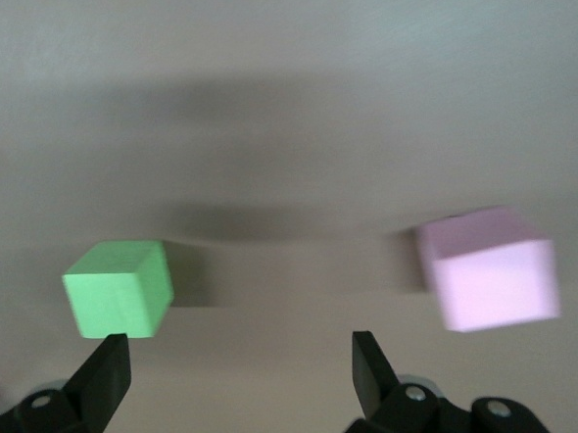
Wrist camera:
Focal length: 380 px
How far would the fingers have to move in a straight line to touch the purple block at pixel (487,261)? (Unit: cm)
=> 17.6
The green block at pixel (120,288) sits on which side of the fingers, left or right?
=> left
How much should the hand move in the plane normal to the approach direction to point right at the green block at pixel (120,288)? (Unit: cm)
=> 9.9 left, then 2.2 down
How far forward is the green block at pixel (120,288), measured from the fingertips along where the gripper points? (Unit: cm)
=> 12.1
